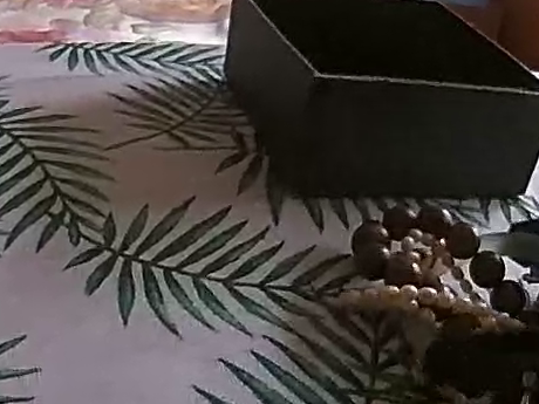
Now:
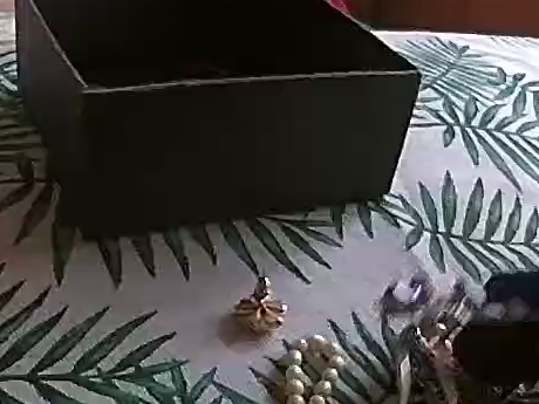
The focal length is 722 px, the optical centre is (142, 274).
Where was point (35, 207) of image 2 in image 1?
[250, 169]
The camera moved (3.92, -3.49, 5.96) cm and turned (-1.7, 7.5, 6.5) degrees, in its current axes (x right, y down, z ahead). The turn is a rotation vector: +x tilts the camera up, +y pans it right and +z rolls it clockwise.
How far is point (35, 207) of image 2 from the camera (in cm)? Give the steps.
Same point in image 1: (250, 169)
Lens distortion: small
Without the rotation = (250, 169) rotated by (1.7, -7.5, -6.5) degrees = (142, 142)
Shift in x = 142 − 35 = 107 px
Pixels from centre = 142 − 142 = 0 px
Depth = (focal length × move right − pixels from centre × move ahead) ÷ shift = (722 × 3.92 − 0 × 5.96) ÷ 107 = (2830.24 − 0) ÷ 107 = 2830.24 ÷ 107 = 26.5 cm
